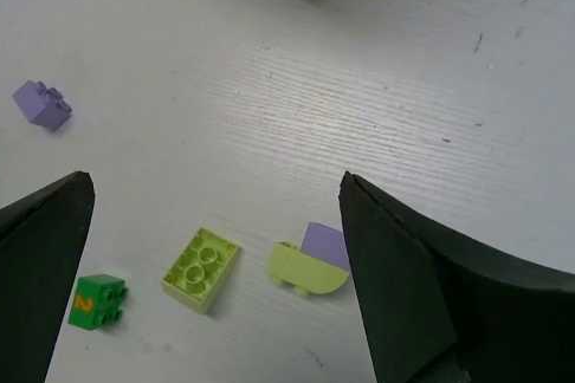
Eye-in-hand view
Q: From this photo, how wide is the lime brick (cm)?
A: 3.6
